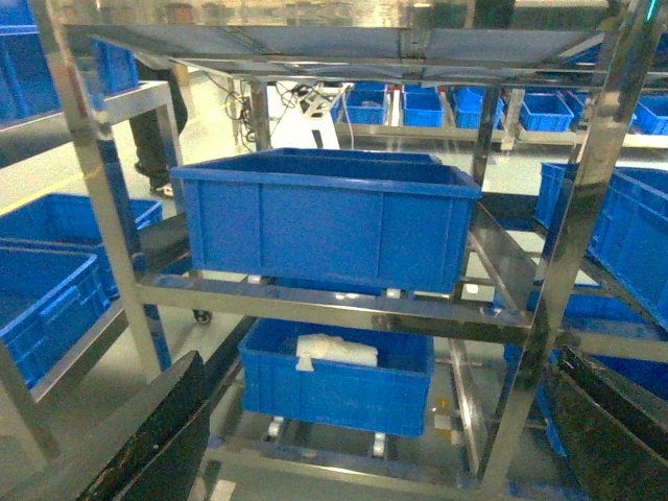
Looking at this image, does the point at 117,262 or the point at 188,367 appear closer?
the point at 188,367

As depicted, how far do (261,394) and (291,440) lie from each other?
0.338 m

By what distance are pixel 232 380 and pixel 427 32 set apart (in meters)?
0.964

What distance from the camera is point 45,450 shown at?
2.851 feet

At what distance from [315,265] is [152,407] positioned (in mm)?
604

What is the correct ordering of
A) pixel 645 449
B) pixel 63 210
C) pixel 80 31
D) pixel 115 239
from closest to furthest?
1. pixel 645 449
2. pixel 80 31
3. pixel 115 239
4. pixel 63 210

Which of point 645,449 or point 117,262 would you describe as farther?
point 117,262

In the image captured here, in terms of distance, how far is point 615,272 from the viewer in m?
0.715

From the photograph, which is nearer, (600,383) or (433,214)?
(600,383)

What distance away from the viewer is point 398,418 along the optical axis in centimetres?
90.4

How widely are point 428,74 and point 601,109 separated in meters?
0.498

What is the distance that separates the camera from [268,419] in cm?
126.8

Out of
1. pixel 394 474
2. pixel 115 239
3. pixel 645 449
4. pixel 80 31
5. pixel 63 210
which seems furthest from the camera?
pixel 63 210

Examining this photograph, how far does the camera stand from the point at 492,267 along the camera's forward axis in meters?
0.900

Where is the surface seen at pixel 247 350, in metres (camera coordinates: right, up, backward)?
(-0.205, -0.192, -0.913)

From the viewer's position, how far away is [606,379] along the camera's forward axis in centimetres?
8.5

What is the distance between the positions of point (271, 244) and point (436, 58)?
39.4cm

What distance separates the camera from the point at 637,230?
671 mm

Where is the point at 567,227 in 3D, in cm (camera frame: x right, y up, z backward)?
(27.2, 4.2, -51.3)

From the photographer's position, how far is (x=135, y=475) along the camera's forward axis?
0.229 ft

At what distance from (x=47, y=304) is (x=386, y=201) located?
0.759m

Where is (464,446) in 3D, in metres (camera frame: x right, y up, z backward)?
(0.341, -0.519, -1.183)

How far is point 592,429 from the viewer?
8.6 centimetres
